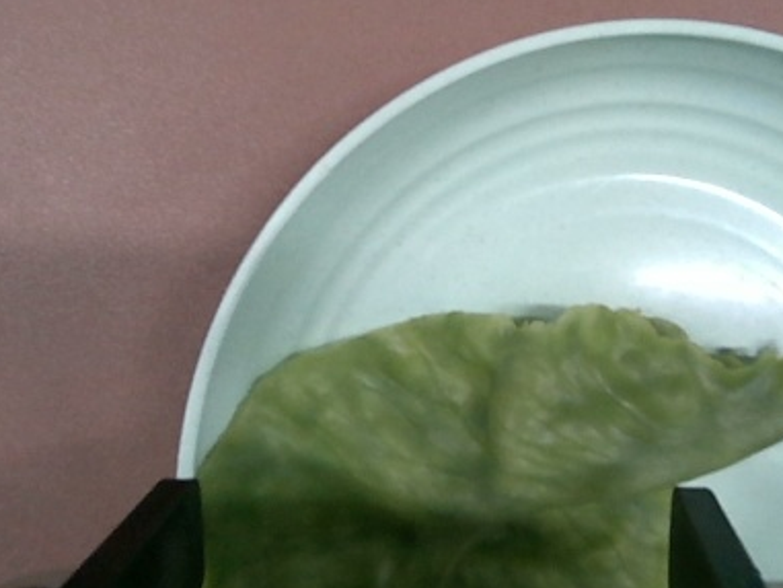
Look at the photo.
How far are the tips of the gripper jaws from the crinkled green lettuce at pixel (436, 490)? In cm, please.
1.1 centimeters
